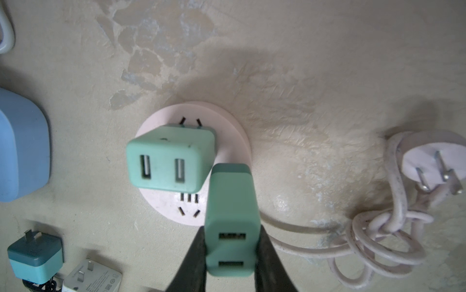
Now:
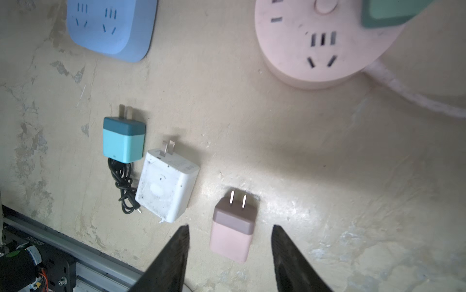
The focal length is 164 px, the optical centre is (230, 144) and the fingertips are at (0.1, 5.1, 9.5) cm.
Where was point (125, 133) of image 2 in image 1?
[36, 265]
